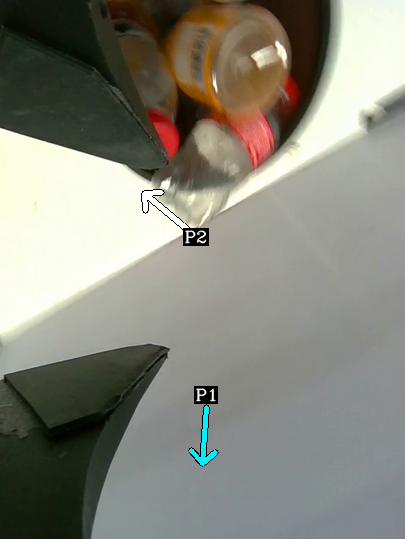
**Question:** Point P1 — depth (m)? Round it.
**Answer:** 0.45m

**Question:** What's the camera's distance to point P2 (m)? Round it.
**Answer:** 0.58m

